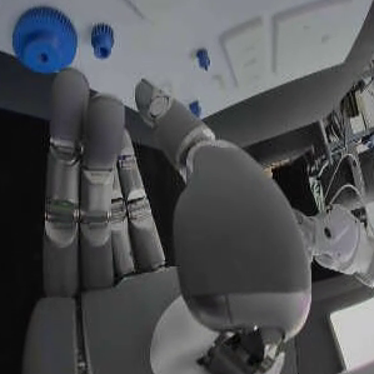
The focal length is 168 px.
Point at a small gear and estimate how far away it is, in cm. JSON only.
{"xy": [103, 38], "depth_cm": 11.8}
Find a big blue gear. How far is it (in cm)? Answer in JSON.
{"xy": [45, 38], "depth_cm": 9.7}
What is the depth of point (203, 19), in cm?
13.5
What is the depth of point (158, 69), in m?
0.193
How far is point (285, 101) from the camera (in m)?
0.331
